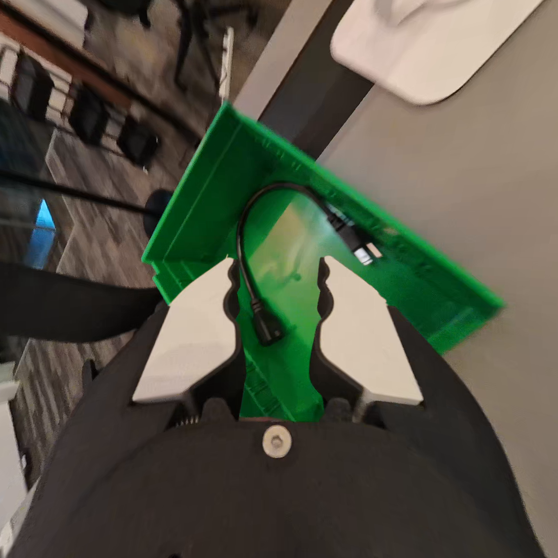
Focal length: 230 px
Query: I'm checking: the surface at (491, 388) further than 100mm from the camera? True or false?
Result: true
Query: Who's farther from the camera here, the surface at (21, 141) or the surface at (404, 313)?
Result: surface at (21, 141)
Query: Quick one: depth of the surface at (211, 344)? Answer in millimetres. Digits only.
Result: 75
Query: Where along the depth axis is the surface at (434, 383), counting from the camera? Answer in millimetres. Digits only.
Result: 64
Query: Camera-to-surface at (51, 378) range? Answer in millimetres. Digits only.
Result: 2813
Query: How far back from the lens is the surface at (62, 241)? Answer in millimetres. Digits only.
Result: 2696
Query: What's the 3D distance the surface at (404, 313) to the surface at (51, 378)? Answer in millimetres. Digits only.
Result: 4022
